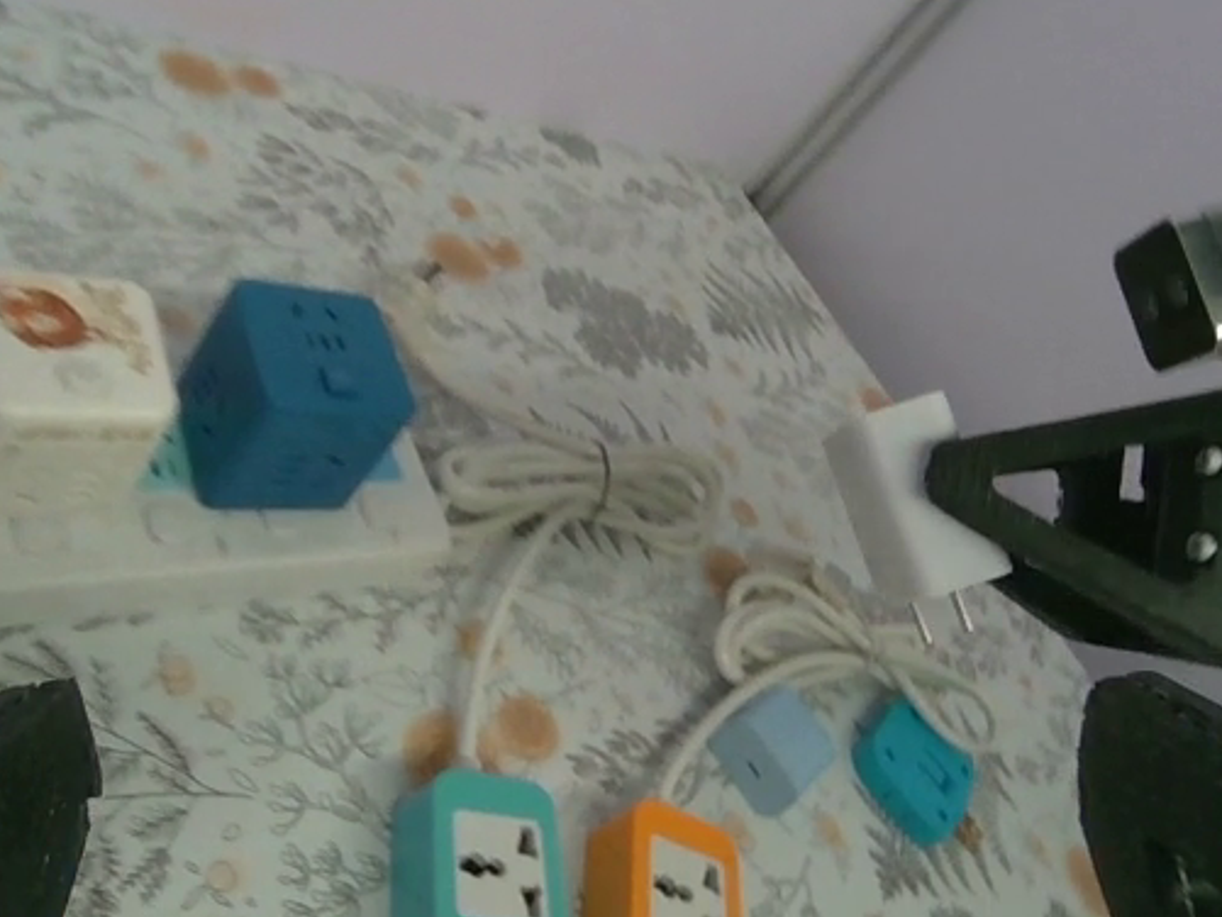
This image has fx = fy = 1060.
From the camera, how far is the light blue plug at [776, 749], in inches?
About 17.9 in.
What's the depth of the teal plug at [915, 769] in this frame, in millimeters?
The camera is 514 mm from the teal plug at [915, 769].
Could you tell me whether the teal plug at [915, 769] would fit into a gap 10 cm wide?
yes
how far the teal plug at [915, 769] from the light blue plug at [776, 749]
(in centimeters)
Approximately 10.5 cm.
